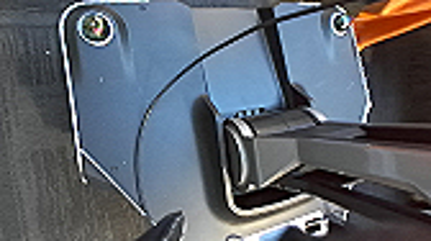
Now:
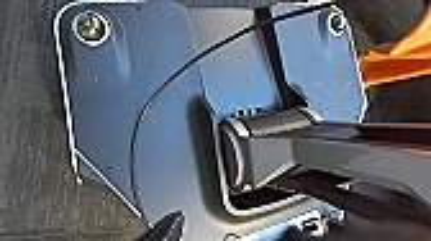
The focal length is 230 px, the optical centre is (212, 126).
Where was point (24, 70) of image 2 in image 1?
[23, 114]
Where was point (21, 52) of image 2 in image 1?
[15, 97]
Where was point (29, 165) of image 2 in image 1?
[53, 203]
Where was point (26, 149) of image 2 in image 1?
[46, 189]
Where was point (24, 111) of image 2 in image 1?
[34, 154]
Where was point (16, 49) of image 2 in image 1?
[10, 96]
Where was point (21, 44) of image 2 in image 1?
[13, 90]
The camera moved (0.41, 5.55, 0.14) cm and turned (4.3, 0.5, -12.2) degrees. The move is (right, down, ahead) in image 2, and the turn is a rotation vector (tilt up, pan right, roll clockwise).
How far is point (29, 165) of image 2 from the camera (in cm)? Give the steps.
Match in image 1: (53, 203)
Lens distortion: small
With the camera's turn undone = (53, 203) rotated by (-4.3, -0.5, 12.2) degrees = (31, 186)
Parallax in y = 186 − 165 = 21 px
Pixels from centre = 186 − 126 = 60 px
Depth = (focal length × move down − pixels from centre × move ahead) ÷ parallax = (230 × 5.55 − 60 × 0.14) ÷ 21 = (1276.5 − 8.4) ÷ 21 = 1268.1 ÷ 21 = 60.4 cm
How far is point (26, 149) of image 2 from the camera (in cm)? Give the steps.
Match in image 1: (46, 189)
Lens distortion: small
With the camera's turn undone = (46, 189) rotated by (-4.3, -0.5, 12.2) degrees = (28, 170)
Parallax in y = 170 − 149 = 21 px
Pixels from centre = 170 − 126 = 44 px
Depth = (focal length × move down − pixels from centre × move ahead) ÷ parallax = (230 × 5.55 − 44 × 0.14) ÷ 21 = (1276.5 − 6.16) ÷ 21 = 1270.34 ÷ 21 = 60.5 cm
